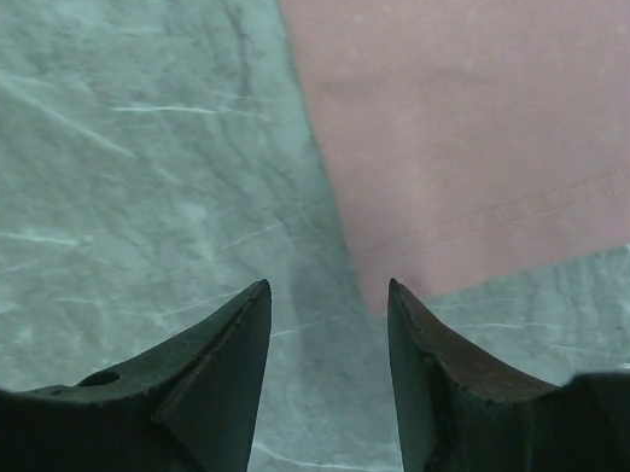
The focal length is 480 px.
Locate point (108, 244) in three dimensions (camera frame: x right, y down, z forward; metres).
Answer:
(-0.072, 0.003, 0.170)

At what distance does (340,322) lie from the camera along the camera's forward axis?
182mm

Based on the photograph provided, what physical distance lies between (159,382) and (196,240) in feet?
0.320

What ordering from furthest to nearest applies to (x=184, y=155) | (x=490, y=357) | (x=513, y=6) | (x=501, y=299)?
1. (x=501, y=299)
2. (x=184, y=155)
3. (x=513, y=6)
4. (x=490, y=357)

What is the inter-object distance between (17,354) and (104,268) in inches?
2.24

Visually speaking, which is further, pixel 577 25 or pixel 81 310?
pixel 81 310

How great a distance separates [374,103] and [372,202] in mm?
33

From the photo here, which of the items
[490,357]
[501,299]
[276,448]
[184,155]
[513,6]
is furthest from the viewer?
[276,448]

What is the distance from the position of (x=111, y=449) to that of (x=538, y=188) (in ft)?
0.479

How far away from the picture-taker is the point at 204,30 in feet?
0.456

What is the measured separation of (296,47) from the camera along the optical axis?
0.140 metres

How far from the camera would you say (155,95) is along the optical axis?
148 mm

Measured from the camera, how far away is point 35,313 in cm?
18.4

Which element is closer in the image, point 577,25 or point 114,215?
point 577,25

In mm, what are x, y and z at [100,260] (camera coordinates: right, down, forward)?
(-76, 9, 173)

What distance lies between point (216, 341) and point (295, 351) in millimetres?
95

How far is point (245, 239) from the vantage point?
168 millimetres

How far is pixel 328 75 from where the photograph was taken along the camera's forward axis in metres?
0.143

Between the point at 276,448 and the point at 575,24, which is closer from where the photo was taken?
the point at 575,24

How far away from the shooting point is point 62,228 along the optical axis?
168 millimetres

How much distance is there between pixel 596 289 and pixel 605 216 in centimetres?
3.1

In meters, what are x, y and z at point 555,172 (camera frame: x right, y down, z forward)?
(0.080, -0.021, 0.152)

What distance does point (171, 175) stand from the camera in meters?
0.159
